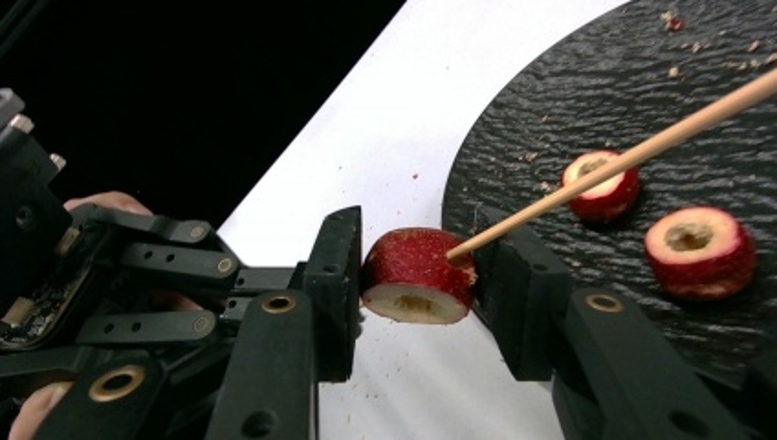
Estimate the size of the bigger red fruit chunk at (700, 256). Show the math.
Actual size: about 3.1 cm
Endpoints: (700, 208), (700, 299)
Size in the image = 299 - 208 = 91 px
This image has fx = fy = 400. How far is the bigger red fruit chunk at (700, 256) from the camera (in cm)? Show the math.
Depth = focal length * actual size / size in the image = 400 * 3.1 / 91 = 13.6 cm
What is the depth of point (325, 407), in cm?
23.5
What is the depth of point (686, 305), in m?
0.135
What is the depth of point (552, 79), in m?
0.231
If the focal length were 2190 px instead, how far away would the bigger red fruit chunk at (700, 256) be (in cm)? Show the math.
Depth = focal length * actual size / size in the image = 2190 * 3.1 / 91 = 74.6 cm
